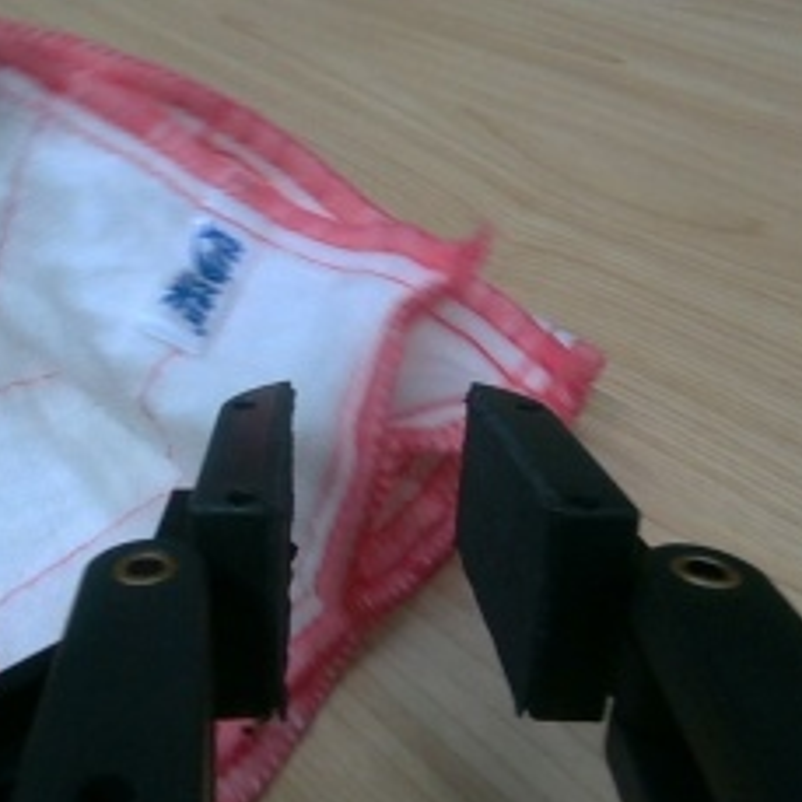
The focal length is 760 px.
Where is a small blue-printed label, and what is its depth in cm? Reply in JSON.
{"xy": [197, 285], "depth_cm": 14.5}
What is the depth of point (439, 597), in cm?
14.7
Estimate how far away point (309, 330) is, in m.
0.128
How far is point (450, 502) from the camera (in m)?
0.151
